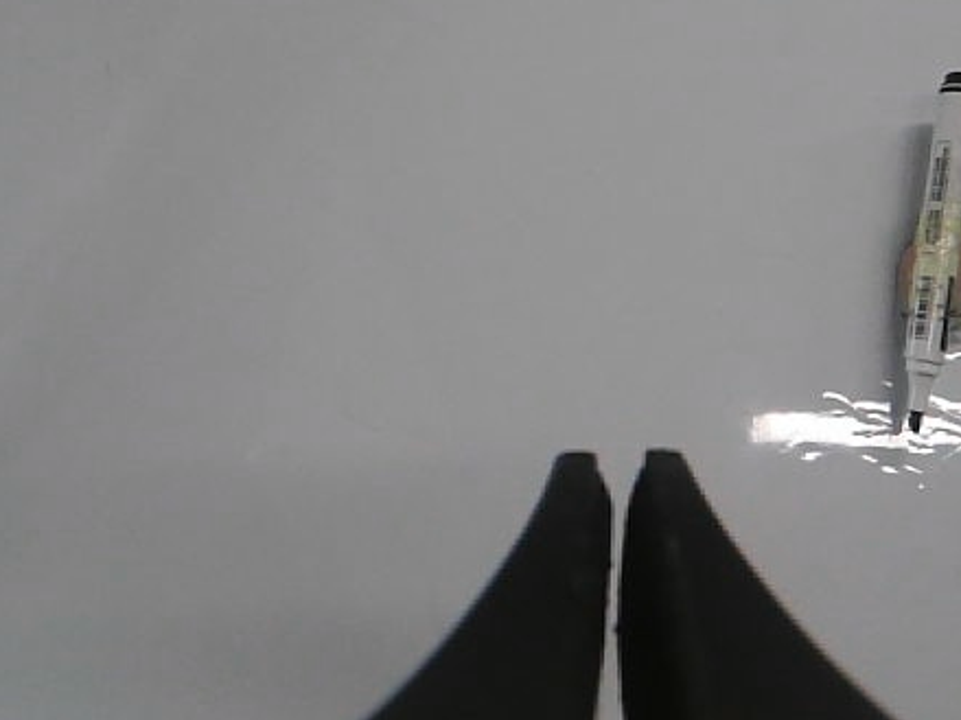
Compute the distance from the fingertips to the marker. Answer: 0.308 meters
